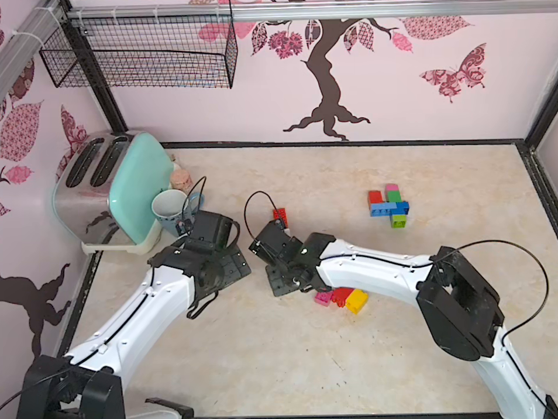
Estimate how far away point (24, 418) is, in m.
0.415
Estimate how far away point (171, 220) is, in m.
0.962
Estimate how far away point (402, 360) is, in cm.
85.0
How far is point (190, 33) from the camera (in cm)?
94.4
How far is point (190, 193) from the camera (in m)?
1.011
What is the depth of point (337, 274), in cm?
63.9
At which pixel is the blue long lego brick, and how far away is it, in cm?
(389, 208), 105.7 cm
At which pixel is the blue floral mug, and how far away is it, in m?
(174, 206), 1.006 m
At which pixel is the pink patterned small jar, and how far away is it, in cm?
(180, 179), 101.0 cm
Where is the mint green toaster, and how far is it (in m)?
(104, 189), 0.894 m
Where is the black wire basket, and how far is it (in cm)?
(189, 41), 96.0 cm
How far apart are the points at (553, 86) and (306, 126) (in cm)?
67.7
